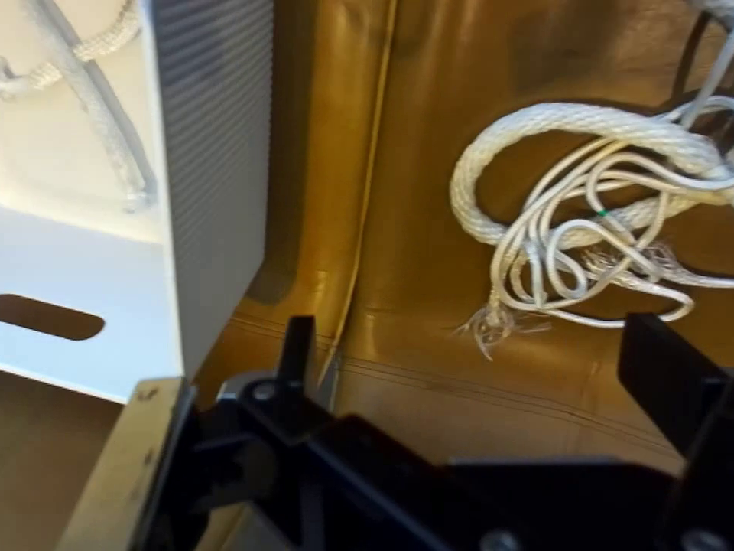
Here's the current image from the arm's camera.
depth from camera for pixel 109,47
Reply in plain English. Its depth is about 39.3 cm.
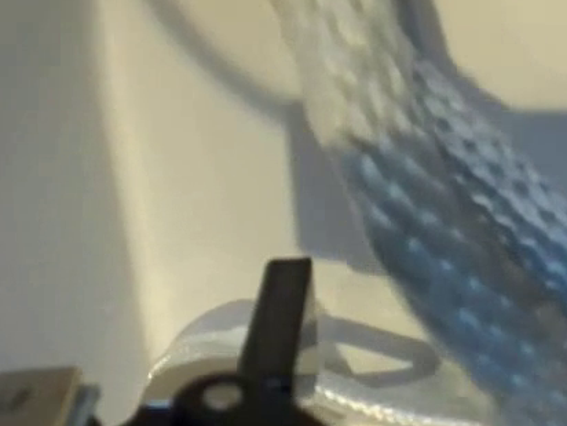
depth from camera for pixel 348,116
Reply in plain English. Its depth is about 15.8 cm.
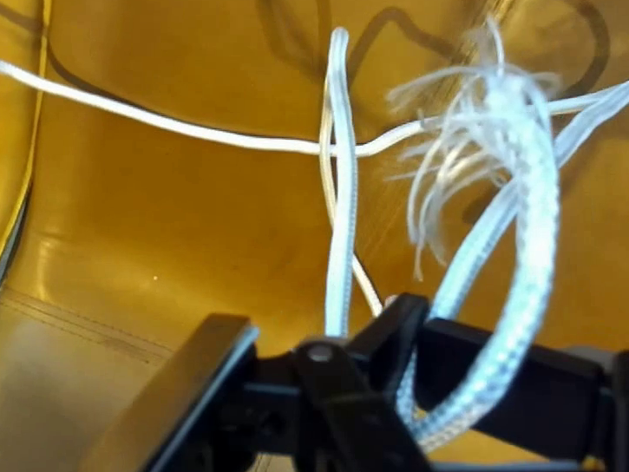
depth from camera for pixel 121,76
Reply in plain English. Its depth is about 35.8 cm.
